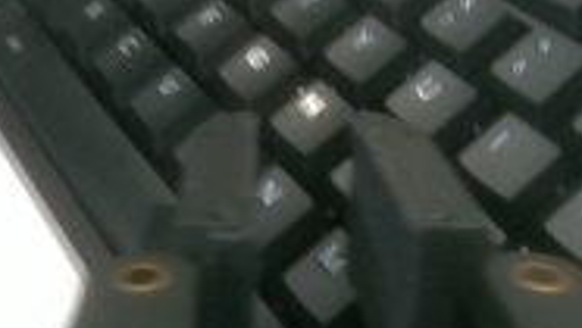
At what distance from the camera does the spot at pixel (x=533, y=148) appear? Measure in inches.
4.9
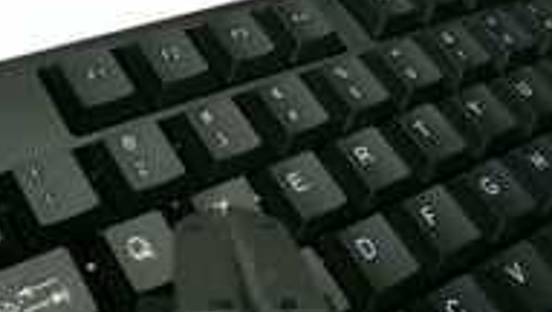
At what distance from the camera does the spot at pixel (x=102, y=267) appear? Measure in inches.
4.3
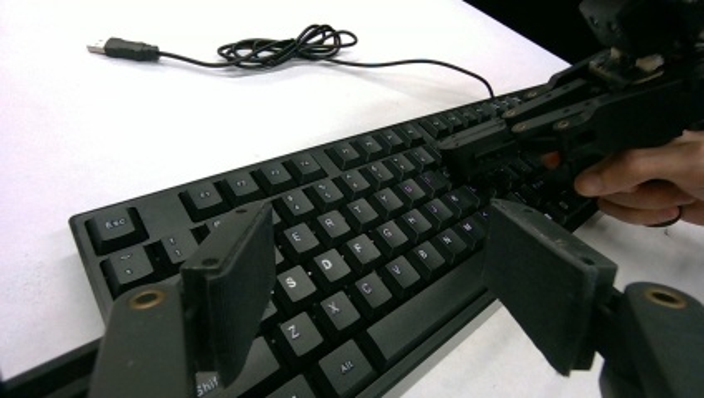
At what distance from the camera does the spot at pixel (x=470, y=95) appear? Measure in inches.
14.3
